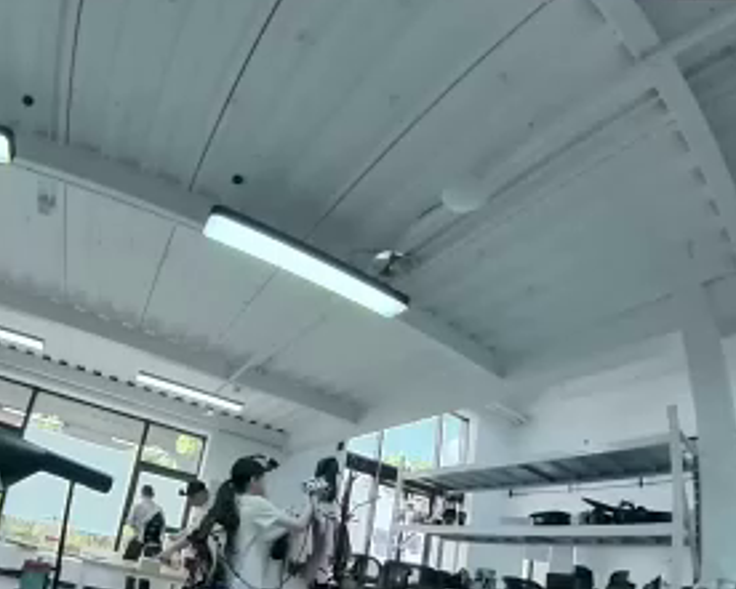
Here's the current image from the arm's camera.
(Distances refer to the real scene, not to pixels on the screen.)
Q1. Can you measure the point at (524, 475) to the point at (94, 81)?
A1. Roughly 3.04 m

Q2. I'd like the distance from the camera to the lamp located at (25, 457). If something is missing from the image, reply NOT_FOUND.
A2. Roughly 0.44 m

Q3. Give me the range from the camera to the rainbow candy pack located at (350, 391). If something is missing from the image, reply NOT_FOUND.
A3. NOT_FOUND

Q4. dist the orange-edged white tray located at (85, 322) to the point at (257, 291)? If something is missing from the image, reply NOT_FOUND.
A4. NOT_FOUND

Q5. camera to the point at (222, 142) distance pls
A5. Roughly 1.79 m

